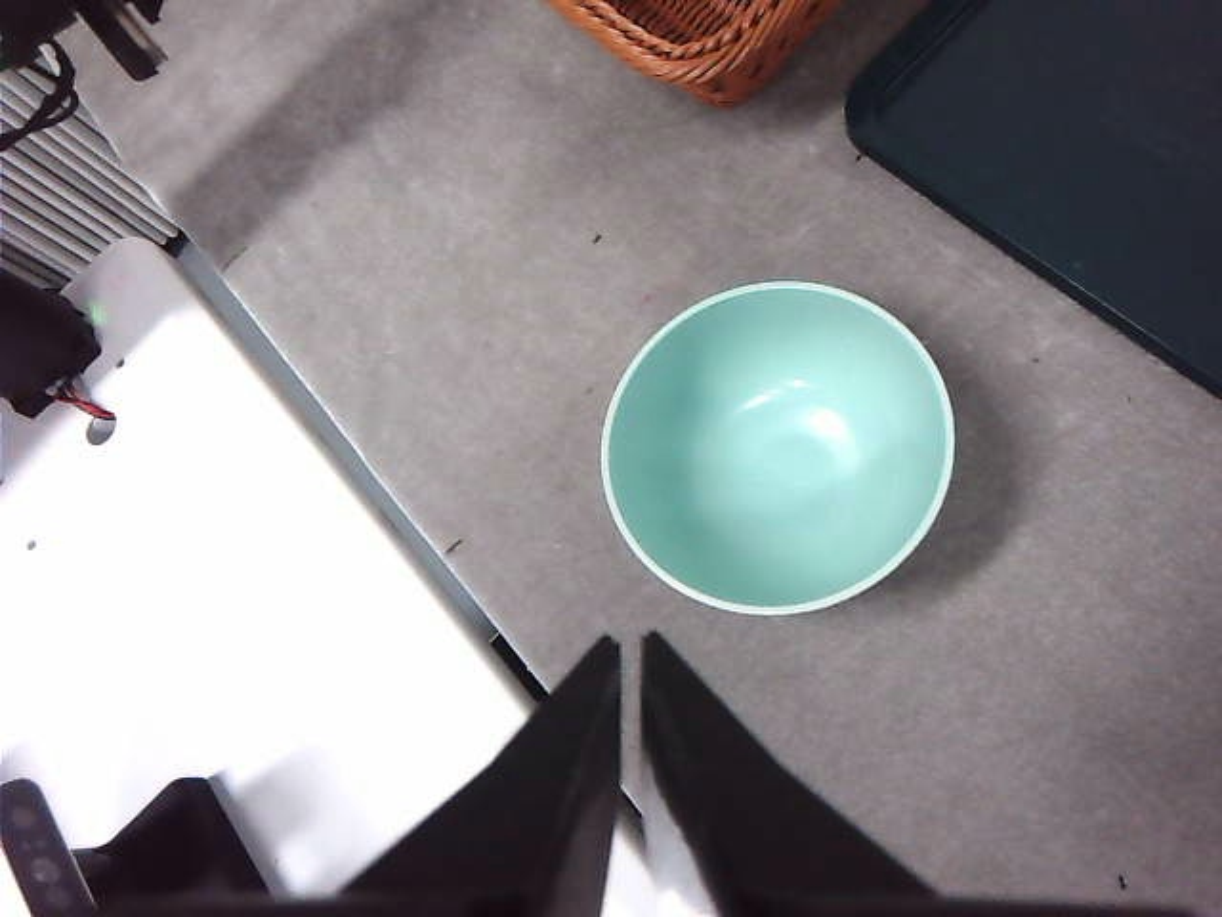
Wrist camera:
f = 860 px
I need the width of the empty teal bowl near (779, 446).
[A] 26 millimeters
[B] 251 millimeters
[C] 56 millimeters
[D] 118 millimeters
D
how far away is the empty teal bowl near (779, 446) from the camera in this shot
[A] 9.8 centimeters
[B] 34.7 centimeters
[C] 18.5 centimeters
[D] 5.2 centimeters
B
